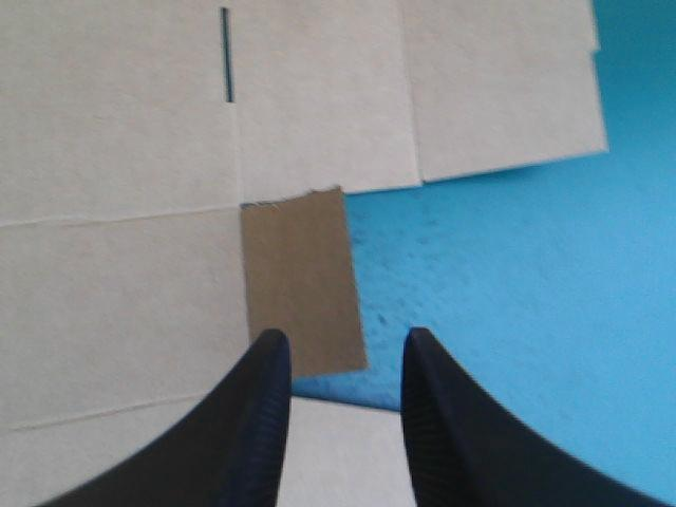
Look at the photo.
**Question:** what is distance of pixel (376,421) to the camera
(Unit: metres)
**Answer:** 0.282 metres

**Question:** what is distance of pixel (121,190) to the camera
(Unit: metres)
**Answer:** 0.279 metres

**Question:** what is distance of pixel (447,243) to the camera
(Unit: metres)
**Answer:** 0.306 metres

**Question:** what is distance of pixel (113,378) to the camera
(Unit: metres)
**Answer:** 0.263 metres

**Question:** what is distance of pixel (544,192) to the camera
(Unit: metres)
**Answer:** 0.322 metres

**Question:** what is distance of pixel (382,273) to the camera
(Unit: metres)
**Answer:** 0.296 metres

